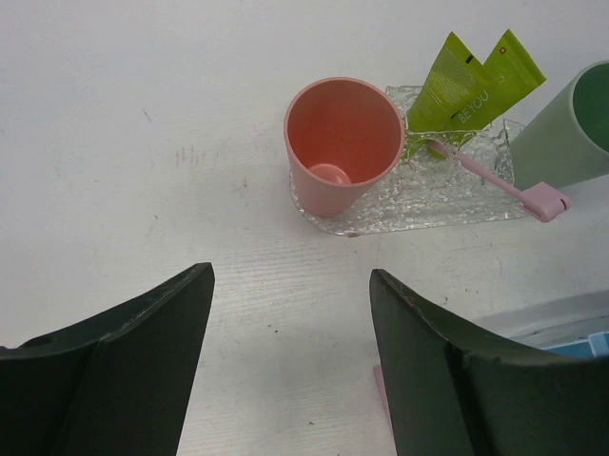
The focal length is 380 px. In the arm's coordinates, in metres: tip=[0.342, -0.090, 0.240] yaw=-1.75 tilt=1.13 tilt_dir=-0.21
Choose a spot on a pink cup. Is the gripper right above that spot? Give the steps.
Pink cup: at (341, 142)
Spot straight below the gripper: (284, 305)
Gap right in the picture: about 0.050 m
Gap up in the picture: about 0.150 m
Picture right, in the arm's axes = (cos(yaw), sin(yaw)) = (cos(-1.75), sin(-1.75)) = (-0.178, -0.984)
Picture up, in the arm's axes = (-sin(yaw), cos(yaw)) = (0.984, -0.178)
Move = gap right * picture right + gap up * picture up = 0.050 * (-0.178, -0.984) + 0.150 * (0.984, -0.178) = (0.139, -0.076) m
New position = tip + move = (0.342, -0.090) + (0.139, -0.076) = (0.481, -0.166) m
Length of the move = sqrt(0.139^2 + (-0.076)^2) = 0.158 m
Lined up (within 0.02 m)? 0.158 >= 0.02, so no
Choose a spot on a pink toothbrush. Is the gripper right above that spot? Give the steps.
Pink toothbrush: at (485, 174)
Spot straight below the gripper: (284, 305)
Gap right in the picture: about 0.165 m
Gap up in the picture: about 0.106 m
Picture right, in the arm's axes = (cos(yaw), sin(yaw)) = (cos(-1.75), sin(-1.75)) = (-0.178, -0.984)
Picture up, in the arm's axes = (-sin(yaw), cos(yaw)) = (0.984, -0.178)
Move = gap right * picture right + gap up * picture up = 0.165 * (-0.178, -0.984) + 0.106 * (0.984, -0.178) = (0.075, -0.181) m
New position = tip + move = (0.342, -0.090) + (0.075, -0.181) = (0.417, -0.271) m
Length of the move = sqrt(0.075^2 + (-0.181)^2) = 0.196 m
Lined up (within 0.02 m)? 0.196 >= 0.02, so no
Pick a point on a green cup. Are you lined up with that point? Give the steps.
Green cup: at (571, 128)
Spot straight below the gripper: (284, 305)
Gap right in the picture: about 0.215 m
Gap up in the picture: about 0.129 m
Picture right, in the arm's axes = (cos(yaw), sin(yaw)) = (cos(-1.75), sin(-1.75)) = (-0.178, -0.984)
Picture up, in the arm's axes = (-sin(yaw), cos(yaw)) = (0.984, -0.178)
Move = gap right * picture right + gap up * picture up = 0.215 * (-0.178, -0.984) + 0.129 * (0.984, -0.178) = (0.089, -0.235) m
New position = tip + move = (0.342, -0.090) + (0.089, -0.235) = (0.431, -0.325) m
Length of the move = sqrt(0.089^2 + (-0.235)^2) = 0.251 m
Lined up (within 0.02 m)? 0.251 >= 0.02, so no
